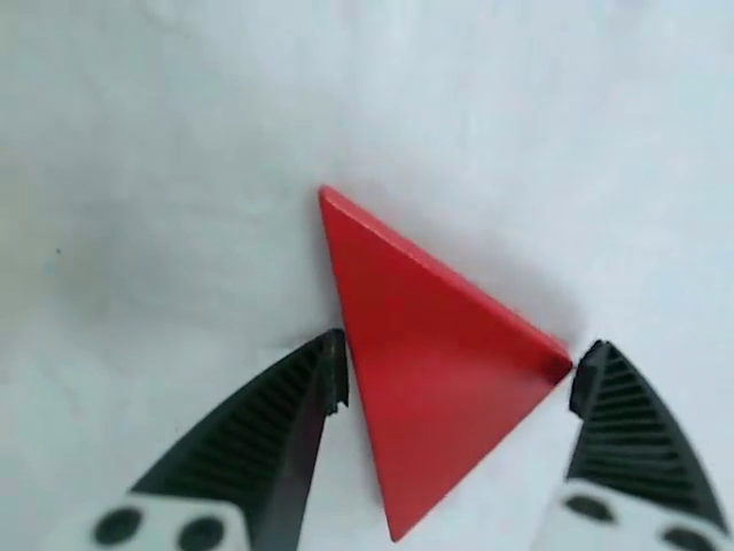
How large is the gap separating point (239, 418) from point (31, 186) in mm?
68

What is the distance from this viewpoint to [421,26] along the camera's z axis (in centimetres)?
10.0

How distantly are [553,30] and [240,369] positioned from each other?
4.00 inches

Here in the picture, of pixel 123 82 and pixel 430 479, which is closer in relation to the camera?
pixel 123 82

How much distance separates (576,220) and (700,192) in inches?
1.04

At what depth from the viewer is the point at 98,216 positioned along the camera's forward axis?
115 millimetres

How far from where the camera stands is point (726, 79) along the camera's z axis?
0.339 feet

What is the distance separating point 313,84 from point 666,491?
93mm

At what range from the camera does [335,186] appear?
112 millimetres

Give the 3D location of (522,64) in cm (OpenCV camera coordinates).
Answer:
(3.2, -4.0, 10.3)

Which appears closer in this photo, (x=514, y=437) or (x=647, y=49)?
(x=647, y=49)

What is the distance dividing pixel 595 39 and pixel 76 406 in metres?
0.146

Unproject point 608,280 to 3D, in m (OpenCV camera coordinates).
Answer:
(0.057, 0.003, 0.120)

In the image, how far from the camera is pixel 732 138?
108 millimetres

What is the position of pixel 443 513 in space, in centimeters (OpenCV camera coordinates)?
(2.4, 7.0, 14.9)

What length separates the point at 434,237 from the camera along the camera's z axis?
116 mm

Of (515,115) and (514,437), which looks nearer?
(515,115)

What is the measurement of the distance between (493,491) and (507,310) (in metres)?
0.059

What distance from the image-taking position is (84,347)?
0.127m

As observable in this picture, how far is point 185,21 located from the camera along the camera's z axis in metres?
0.099

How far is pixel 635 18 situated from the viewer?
3.91 inches
